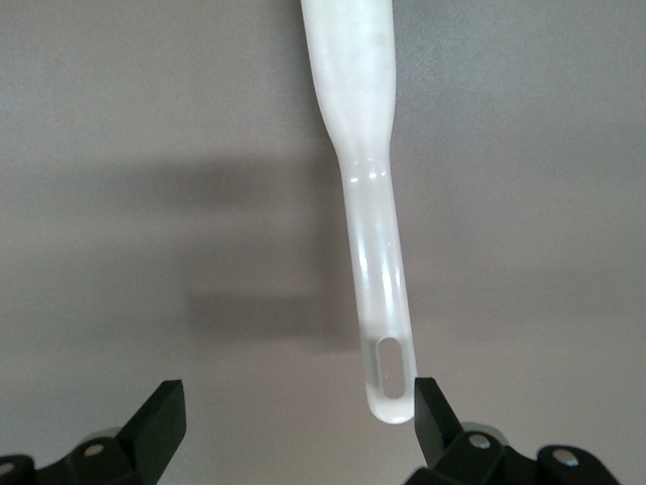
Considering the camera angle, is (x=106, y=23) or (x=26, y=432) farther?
(x=26, y=432)

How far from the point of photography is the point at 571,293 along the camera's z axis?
0.250m

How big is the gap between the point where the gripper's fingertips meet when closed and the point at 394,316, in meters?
0.054

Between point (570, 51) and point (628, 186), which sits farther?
point (628, 186)

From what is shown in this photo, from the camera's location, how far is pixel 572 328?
257 mm

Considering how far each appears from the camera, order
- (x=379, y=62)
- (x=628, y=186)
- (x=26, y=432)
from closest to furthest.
(x=379, y=62) < (x=628, y=186) < (x=26, y=432)

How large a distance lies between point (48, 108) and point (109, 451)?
0.205 meters

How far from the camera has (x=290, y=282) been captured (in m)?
0.252

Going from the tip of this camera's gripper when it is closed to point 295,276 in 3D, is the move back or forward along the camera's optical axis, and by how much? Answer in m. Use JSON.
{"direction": "forward", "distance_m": 0.087}

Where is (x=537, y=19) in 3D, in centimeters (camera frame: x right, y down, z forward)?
(11.1, -11.8, 20.3)

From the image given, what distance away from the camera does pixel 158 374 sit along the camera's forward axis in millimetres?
275

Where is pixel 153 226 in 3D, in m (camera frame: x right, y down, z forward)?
(-0.107, -0.011, 0.242)

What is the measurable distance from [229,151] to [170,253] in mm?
76

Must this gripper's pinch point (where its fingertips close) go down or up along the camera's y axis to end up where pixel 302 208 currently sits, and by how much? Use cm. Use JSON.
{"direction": "up", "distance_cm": 8.1}

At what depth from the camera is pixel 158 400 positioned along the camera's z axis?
5.14 inches

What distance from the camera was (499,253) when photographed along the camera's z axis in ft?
0.794

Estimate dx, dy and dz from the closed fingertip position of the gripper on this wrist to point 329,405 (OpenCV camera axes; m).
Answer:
(0.014, 0.056, 0.117)

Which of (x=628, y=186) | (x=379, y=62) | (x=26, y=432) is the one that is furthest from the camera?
(x=26, y=432)

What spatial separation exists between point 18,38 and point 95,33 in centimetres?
4.2

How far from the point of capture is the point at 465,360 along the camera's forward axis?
10.47 inches

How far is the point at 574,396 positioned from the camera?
0.274 meters

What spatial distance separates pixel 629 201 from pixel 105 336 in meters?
0.347

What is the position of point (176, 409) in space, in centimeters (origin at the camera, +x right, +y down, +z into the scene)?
(-5.4, 6.0, 14.1)

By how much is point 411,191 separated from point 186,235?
0.141 metres

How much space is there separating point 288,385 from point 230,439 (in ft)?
0.217

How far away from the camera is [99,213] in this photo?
240 mm

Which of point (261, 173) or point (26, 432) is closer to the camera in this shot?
point (261, 173)
